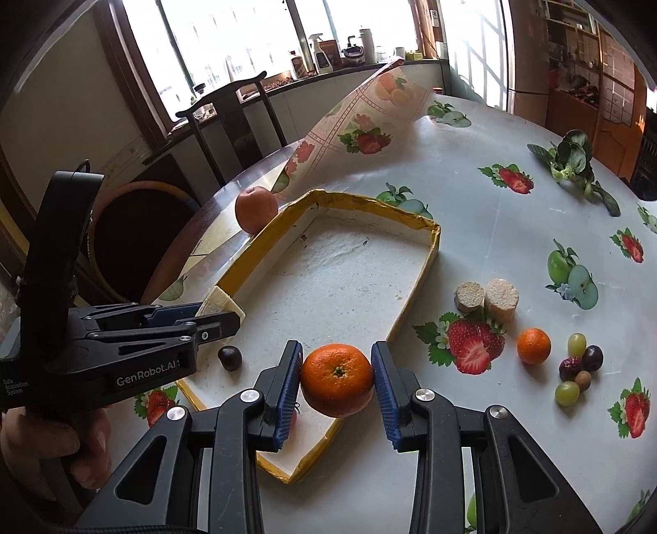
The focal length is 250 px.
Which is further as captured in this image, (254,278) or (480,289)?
(254,278)

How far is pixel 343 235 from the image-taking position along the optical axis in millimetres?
327

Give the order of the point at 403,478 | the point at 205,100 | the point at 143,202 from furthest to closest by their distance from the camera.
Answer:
the point at 143,202 → the point at 205,100 → the point at 403,478

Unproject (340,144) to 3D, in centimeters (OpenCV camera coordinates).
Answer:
(1.0, -24.9, 40.8)

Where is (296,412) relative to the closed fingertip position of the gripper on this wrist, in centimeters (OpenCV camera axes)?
(-3.6, 8.1, 7.7)

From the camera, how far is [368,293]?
0.271m

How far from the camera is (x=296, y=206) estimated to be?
0.322 meters

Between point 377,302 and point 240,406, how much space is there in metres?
0.205

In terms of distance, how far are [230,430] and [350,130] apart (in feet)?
1.556

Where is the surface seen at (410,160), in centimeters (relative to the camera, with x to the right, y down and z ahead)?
(12.0, -19.4, 35.6)

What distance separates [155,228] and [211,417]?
1404 millimetres

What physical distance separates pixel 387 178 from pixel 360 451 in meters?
0.355

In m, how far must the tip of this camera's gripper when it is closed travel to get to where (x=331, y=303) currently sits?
0.145

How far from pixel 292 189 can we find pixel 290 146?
0.364m

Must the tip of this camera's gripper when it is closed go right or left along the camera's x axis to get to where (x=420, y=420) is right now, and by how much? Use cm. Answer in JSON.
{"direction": "right", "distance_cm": 2.6}

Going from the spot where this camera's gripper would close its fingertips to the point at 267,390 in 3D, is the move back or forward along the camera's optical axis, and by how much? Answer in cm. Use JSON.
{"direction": "back", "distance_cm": 4.7}

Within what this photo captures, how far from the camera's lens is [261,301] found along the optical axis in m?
0.294

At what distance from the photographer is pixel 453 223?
0.291 metres

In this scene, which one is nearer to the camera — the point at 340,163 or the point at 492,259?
the point at 492,259

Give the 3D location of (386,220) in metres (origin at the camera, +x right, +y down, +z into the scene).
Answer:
(0.065, -0.077, 0.305)

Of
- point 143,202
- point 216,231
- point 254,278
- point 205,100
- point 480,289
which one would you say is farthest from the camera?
point 143,202

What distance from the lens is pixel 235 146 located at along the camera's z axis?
101.8cm

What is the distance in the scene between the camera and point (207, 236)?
0.480 m

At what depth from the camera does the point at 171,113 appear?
0.865 m

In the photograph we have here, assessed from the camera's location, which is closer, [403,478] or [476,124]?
[403,478]

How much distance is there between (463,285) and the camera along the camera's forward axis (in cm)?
23.5

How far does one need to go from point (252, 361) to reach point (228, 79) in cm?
129.6
